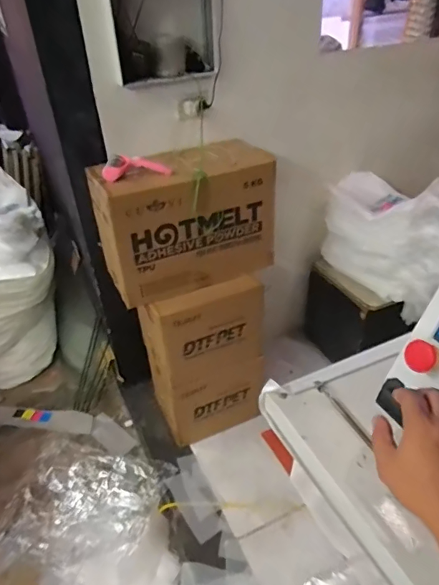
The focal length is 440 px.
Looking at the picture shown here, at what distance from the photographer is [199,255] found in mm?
1428

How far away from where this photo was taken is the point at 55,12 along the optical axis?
1.138m

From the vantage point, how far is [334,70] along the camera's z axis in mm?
1656

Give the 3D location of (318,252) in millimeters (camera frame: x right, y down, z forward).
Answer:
(446, -179, 2007)

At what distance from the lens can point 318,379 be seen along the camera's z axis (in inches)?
28.26

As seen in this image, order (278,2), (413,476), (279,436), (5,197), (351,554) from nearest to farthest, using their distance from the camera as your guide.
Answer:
(413,476) → (351,554) → (279,436) → (278,2) → (5,197)

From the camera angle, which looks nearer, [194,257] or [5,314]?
[194,257]

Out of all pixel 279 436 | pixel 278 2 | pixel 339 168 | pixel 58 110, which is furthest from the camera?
pixel 339 168

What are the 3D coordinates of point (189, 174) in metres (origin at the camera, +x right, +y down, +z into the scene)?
(-0.091, -0.353, 1.336)

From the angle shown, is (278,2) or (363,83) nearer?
(278,2)

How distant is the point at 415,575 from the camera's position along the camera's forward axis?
536 millimetres

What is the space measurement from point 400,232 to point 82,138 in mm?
1115

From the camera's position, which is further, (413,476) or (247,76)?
(247,76)

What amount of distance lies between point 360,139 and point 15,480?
197.6 cm

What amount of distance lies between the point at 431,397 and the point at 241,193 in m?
1.025

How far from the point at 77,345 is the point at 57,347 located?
0.170 m

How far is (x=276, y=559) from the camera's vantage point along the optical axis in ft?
4.669

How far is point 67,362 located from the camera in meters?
2.151

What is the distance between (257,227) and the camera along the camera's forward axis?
146.8cm

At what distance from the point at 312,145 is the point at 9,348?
1.637m

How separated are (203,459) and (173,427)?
0.168 meters

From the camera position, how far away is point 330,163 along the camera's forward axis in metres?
1.871

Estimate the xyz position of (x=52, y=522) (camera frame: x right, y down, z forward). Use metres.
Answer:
(-0.585, 0.806, 1.560)
